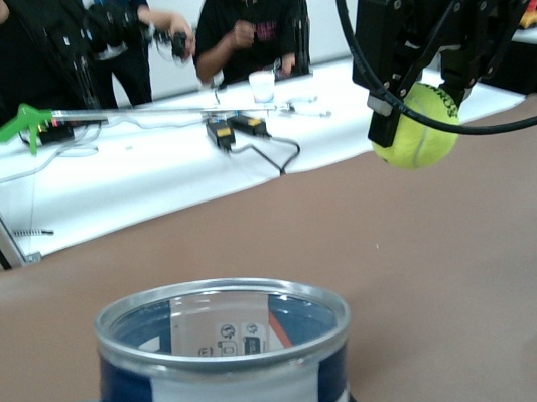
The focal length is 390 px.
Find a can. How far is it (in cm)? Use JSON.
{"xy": [225, 388], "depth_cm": 8.3}
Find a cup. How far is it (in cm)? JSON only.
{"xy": [261, 80], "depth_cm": 108.5}
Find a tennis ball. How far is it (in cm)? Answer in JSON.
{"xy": [420, 145], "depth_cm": 30.1}
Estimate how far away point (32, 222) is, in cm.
71.7
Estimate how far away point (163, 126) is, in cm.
104.4
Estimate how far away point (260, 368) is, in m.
0.084
